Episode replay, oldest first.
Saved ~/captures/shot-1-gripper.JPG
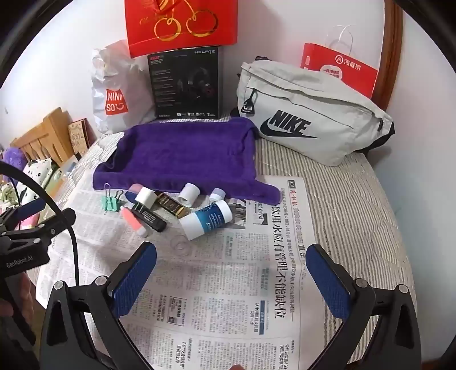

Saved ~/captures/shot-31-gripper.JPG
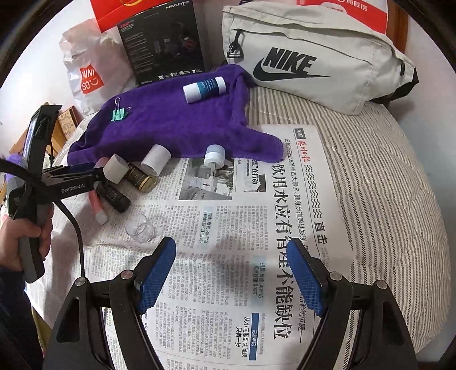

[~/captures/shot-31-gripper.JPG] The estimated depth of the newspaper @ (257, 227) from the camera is 0.163 m.
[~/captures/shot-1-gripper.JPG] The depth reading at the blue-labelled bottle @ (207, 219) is 0.247 m.
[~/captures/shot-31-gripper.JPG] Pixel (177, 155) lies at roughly 0.221 m from the camera.
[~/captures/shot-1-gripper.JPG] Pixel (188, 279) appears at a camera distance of 0.214 m.
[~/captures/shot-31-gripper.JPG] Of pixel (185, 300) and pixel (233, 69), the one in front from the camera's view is pixel (185, 300).
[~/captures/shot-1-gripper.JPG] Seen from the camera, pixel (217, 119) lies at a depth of 0.514 m.
